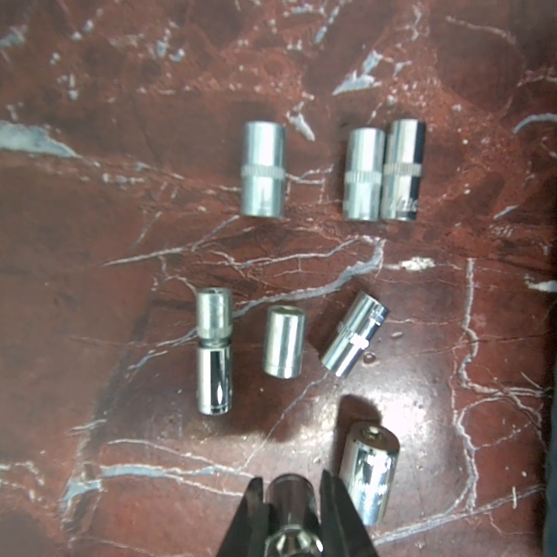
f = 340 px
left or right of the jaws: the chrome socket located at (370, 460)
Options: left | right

right

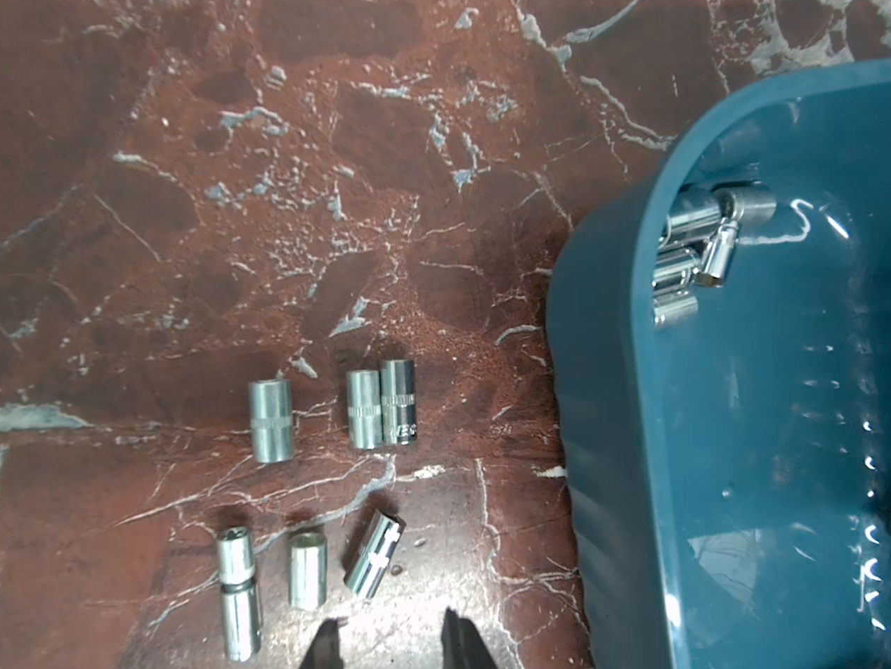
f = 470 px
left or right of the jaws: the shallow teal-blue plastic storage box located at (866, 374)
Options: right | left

right

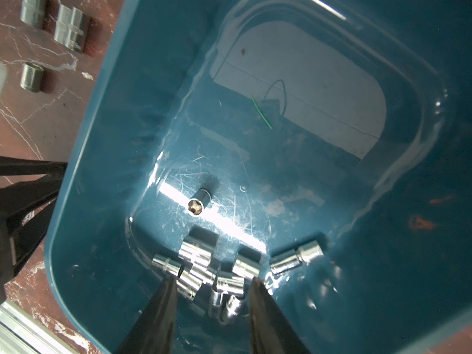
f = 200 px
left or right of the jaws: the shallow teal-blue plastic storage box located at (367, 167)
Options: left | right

right

